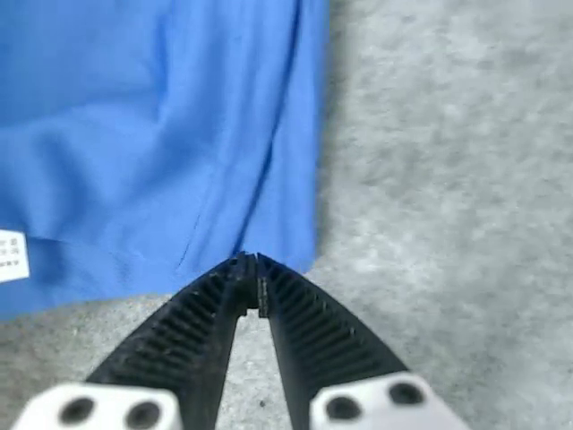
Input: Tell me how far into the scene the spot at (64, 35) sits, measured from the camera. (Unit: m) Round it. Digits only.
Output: 0.16
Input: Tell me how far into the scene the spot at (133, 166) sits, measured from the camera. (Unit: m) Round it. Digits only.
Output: 0.17
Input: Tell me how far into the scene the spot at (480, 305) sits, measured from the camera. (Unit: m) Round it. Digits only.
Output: 0.18
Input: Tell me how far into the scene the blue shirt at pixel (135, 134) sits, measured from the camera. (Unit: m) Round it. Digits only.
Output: 0.16
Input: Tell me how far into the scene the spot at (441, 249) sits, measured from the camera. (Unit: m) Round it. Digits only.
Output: 0.18
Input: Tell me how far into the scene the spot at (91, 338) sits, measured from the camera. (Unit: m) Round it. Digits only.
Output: 0.19
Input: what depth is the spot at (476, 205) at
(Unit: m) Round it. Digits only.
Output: 0.17
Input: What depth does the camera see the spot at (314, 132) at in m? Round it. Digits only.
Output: 0.16
